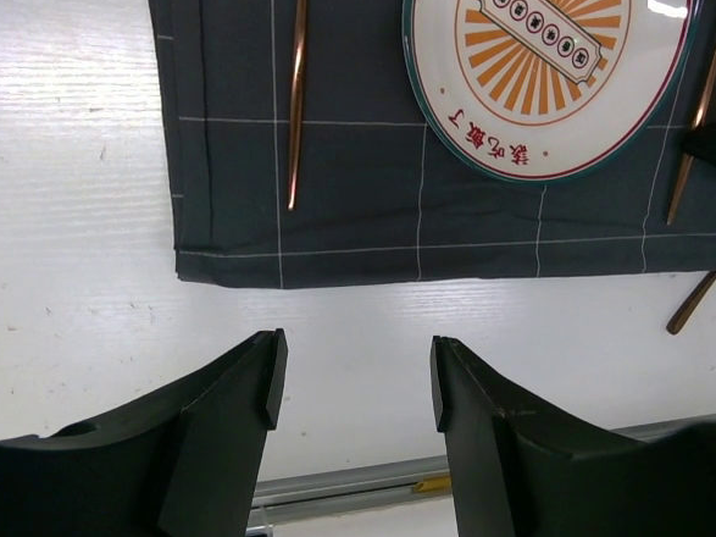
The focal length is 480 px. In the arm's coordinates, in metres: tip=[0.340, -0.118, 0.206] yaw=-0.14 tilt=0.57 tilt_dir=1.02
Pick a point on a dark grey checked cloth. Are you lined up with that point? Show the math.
Dark grey checked cloth: pixel (392, 210)
Spot straight below the gripper: (297, 217)
Gap right in the picture ≈ 0.065 m
Gap up in the picture ≈ 0.001 m
Picture right, in the arm's axes = (cos(yaw), sin(yaw)) = (cos(-0.14), sin(-0.14)) = (0.990, -0.140)
Picture up, in the arm's axes = (-sin(yaw), cos(yaw)) = (0.140, 0.990)
Move = gap right * picture right + gap up * picture up = 0.065 * (0.990, -0.140) + 0.001 * (0.140, 0.990) = (0.064, -0.008) m
New position = tip + move = (0.340, -0.118) + (0.064, -0.008) = (0.404, -0.126) m
Distance to move = sqrt(0.064^2 + (-0.008)^2) = 0.064 m
Lined up (within 0.02 m)? 0.064 >= 0.02, so no
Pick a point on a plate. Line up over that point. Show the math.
Plate: pixel (536, 84)
Spot straight below the gripper: (297, 217)
Gap right in the picture ≈ 0.163 m
Gap up in the picture ≈ 0.085 m
Picture right, in the arm's axes = (cos(yaw), sin(yaw)) = (cos(-0.14), sin(-0.14)) = (0.990, -0.140)
Picture up, in the arm's axes = (-sin(yaw), cos(yaw)) = (0.140, 0.990)
Move = gap right * picture right + gap up * picture up = 0.163 * (0.990, -0.140) + 0.085 * (0.140, 0.990) = (0.173, 0.061) m
New position = tip + move = (0.340, -0.118) + (0.173, 0.061) = (0.513, -0.057) m
Distance to move = sqrt(0.173^2 + 0.061^2) = 0.183 m
Lined up before the move (within 0.02 m)? 0.183 >= 0.02, so no
